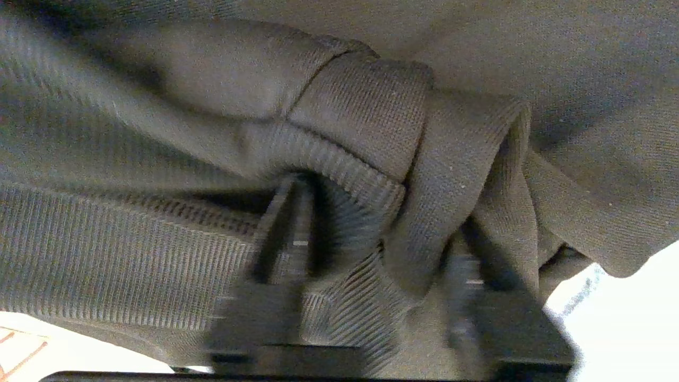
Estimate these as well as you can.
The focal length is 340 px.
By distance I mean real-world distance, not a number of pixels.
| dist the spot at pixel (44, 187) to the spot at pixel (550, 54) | 6 inches |
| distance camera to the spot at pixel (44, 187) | 4 inches |
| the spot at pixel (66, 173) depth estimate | 4 inches |
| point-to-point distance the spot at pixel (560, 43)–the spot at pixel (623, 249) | 3 inches |
